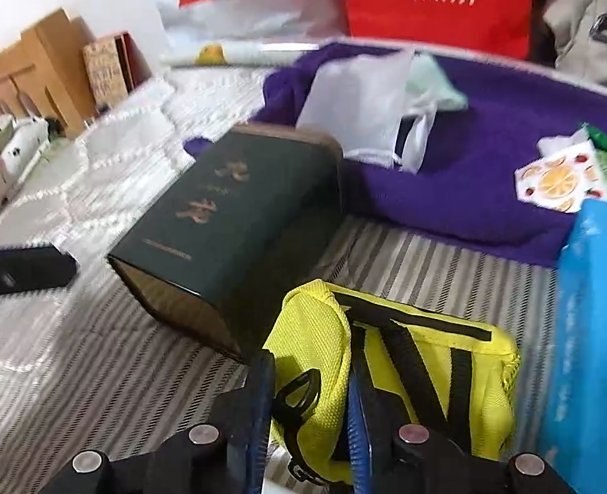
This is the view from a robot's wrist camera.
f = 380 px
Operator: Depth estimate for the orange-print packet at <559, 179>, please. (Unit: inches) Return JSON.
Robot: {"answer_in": 8}
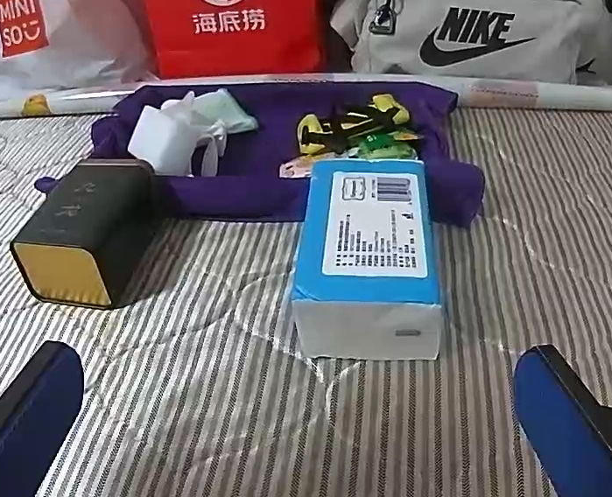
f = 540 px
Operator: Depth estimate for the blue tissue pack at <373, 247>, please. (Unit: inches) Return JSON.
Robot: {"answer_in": 13}
